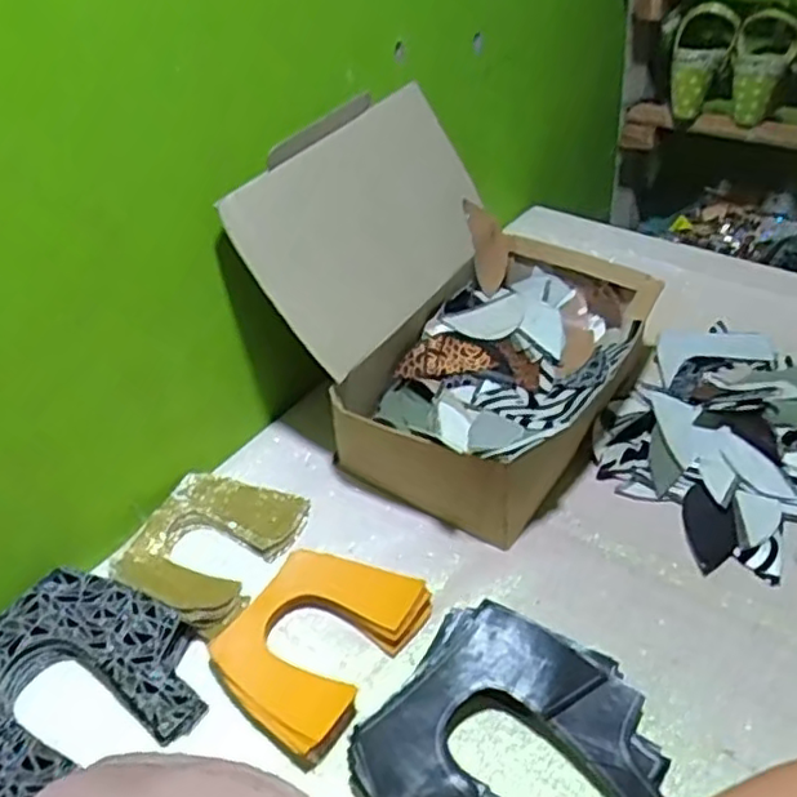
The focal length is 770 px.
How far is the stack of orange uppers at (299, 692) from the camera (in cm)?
61.5
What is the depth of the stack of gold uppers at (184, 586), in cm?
70.7
